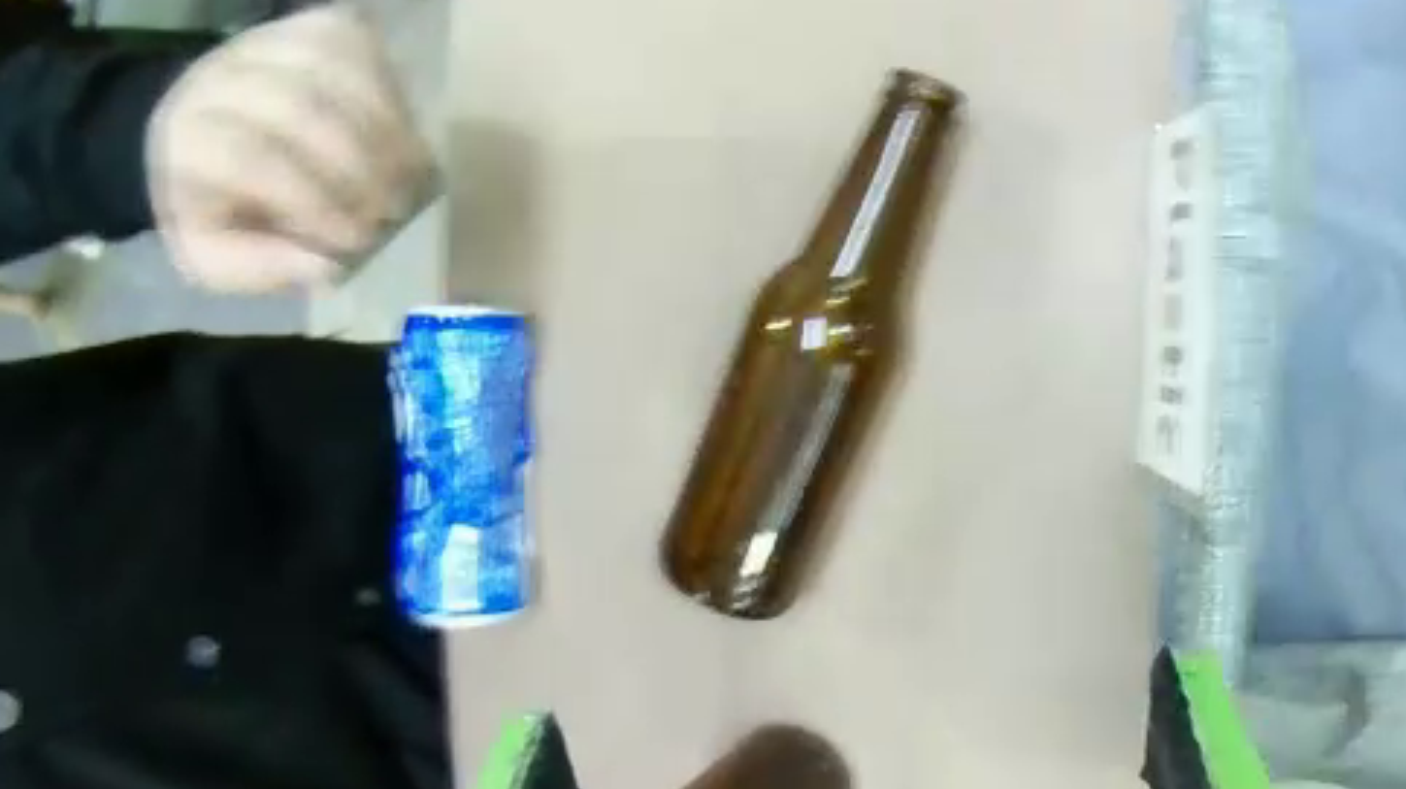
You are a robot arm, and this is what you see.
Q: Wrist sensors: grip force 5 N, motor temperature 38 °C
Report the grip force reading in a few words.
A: Grip force is 5 N
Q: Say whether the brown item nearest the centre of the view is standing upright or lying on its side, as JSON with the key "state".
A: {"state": "lying on its side"}
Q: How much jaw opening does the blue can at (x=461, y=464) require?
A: 2.2 inches
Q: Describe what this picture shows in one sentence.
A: A brown glass bottle and a blue can lie on a pale surface, with a person in dark clothing on the left and green and black gripper tips at the bottom edge.
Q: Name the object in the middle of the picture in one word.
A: Bottle
